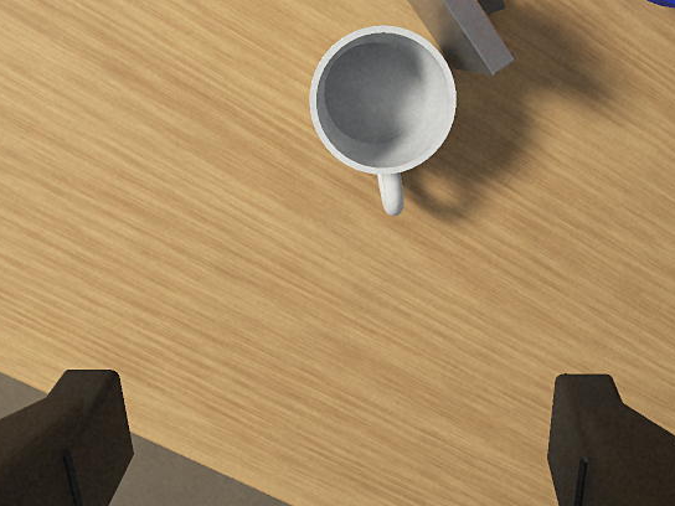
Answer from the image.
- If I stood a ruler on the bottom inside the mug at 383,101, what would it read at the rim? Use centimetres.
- Approx. 6 centimeters.
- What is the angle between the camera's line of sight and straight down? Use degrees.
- Approx. 16 degrees.
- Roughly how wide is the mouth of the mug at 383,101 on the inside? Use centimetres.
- Approx. 6 centimeters.
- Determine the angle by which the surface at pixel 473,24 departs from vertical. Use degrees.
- Approx. 90 degrees.
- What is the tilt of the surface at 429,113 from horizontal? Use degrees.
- Approx. 84 degrees.
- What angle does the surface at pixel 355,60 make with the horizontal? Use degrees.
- Approx. 0 degrees.
